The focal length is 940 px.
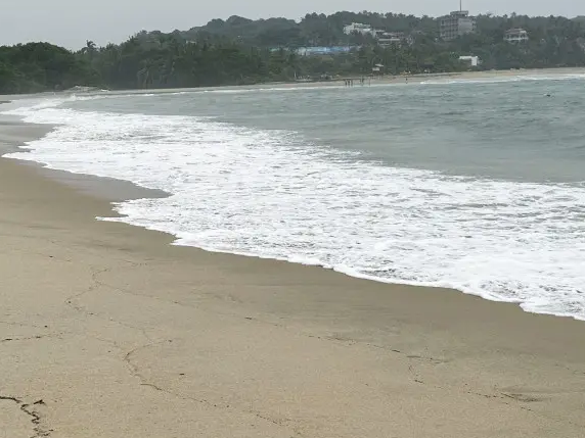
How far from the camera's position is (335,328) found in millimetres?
5337

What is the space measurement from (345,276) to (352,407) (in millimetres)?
3133

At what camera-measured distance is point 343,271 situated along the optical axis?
711 cm

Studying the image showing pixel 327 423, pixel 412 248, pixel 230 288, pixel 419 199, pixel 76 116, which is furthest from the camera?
pixel 76 116

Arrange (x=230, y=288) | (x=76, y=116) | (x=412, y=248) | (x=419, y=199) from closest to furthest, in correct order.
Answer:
1. (x=230, y=288)
2. (x=412, y=248)
3. (x=419, y=199)
4. (x=76, y=116)

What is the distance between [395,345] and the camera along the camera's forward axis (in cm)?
501

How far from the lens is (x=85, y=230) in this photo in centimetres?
886

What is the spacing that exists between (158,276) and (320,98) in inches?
2427

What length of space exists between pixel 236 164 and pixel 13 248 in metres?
8.87

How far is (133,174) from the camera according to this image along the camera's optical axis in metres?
14.8

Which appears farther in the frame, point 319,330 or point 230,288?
point 230,288

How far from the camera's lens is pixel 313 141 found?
22734mm

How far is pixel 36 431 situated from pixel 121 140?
20.3m

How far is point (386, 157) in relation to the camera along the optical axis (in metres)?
17.8

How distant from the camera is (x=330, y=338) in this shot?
5.07 meters

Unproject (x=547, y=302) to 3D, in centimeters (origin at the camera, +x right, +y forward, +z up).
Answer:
(167, 606, -55)

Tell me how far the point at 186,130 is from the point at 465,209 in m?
18.7

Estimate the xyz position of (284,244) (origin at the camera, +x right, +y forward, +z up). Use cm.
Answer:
(-7, 826, -23)

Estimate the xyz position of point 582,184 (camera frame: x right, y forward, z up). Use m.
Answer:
(4.06, 12.97, 0.49)

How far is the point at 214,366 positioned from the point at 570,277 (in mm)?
3442

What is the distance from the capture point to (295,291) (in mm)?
6350

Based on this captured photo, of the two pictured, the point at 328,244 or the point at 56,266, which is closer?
the point at 56,266

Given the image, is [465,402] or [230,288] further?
[230,288]
